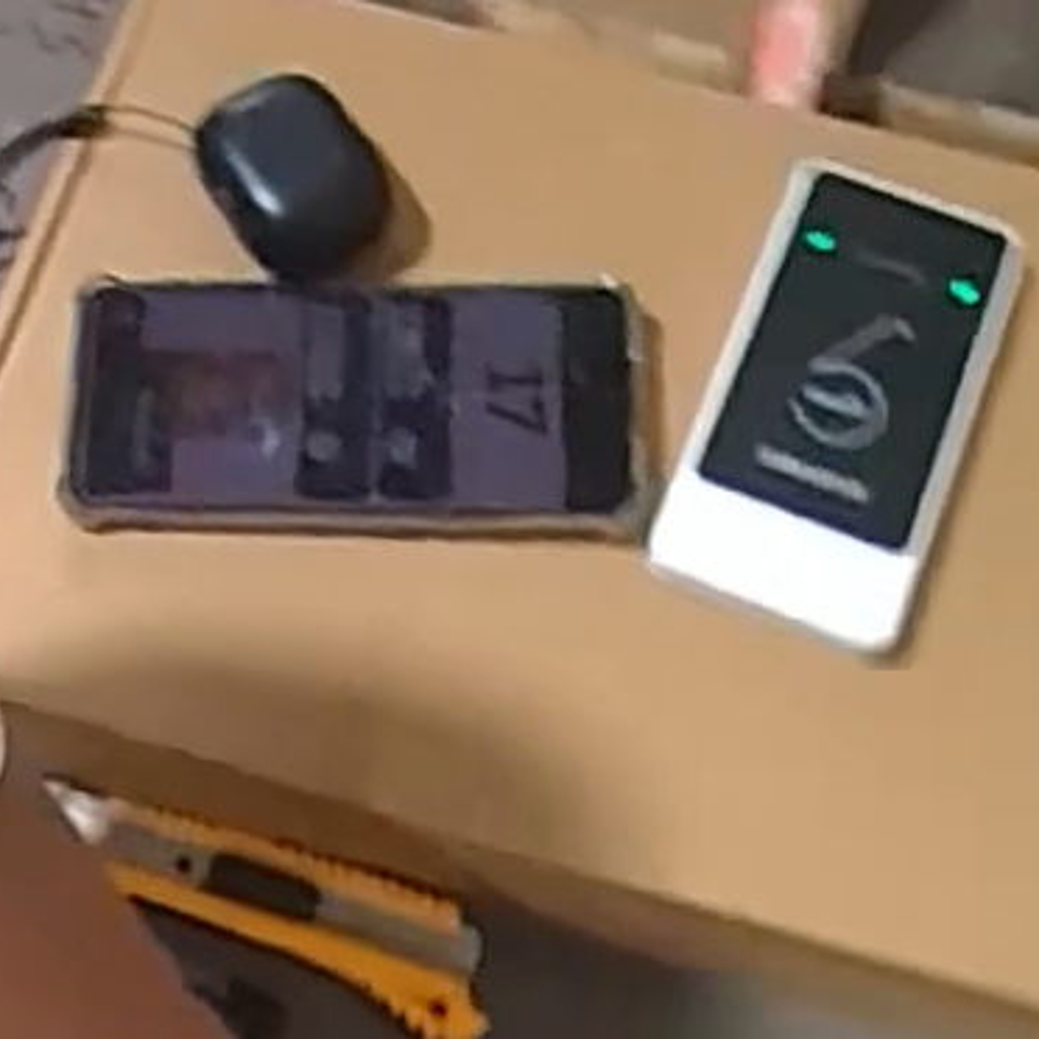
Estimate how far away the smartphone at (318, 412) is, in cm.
53.0
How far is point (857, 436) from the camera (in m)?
0.527
